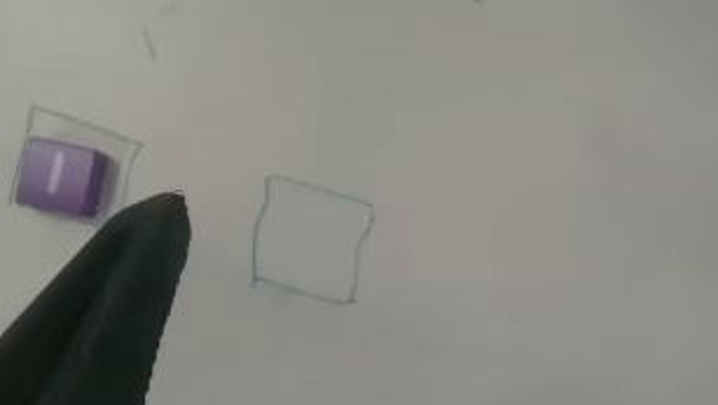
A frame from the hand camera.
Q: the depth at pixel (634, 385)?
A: 336mm
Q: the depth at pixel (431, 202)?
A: 346mm
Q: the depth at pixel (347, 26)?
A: 355mm
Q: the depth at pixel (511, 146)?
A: 348mm
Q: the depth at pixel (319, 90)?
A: 353mm
